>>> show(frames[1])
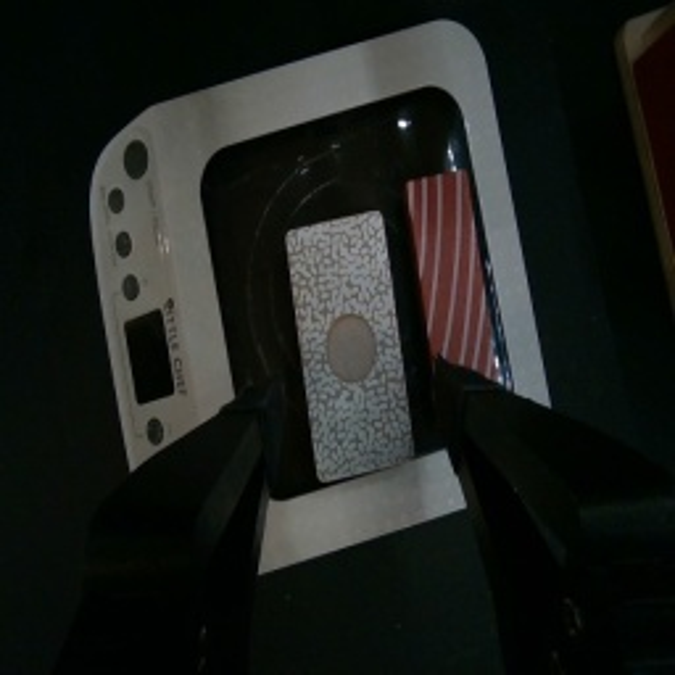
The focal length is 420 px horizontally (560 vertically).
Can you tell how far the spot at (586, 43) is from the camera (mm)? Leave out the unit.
212

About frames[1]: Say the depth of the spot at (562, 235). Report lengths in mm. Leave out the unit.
206

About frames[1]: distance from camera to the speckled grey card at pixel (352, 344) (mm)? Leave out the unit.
166

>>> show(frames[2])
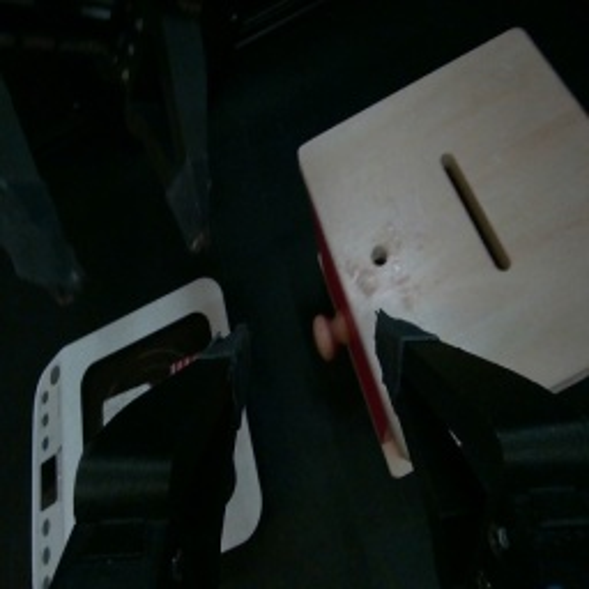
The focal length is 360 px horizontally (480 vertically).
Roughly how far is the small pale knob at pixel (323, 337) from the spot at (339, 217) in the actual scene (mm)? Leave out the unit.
61

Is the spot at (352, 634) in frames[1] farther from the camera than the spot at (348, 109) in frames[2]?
nope

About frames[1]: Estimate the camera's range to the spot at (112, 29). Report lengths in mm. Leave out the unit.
208

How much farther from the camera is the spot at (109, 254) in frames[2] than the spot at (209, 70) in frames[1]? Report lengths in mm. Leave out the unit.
148

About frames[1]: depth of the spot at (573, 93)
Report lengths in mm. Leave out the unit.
210

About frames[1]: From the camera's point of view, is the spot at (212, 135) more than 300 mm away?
nope

